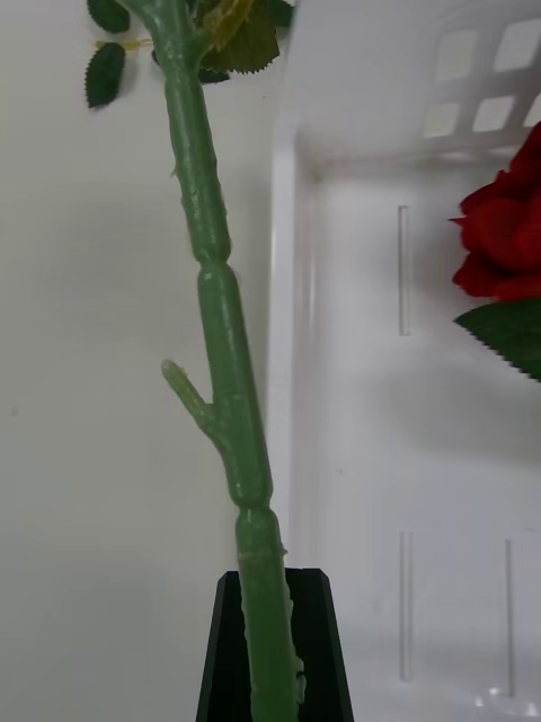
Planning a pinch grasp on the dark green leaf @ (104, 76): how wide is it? 2.3 cm
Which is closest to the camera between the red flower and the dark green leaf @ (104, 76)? the red flower
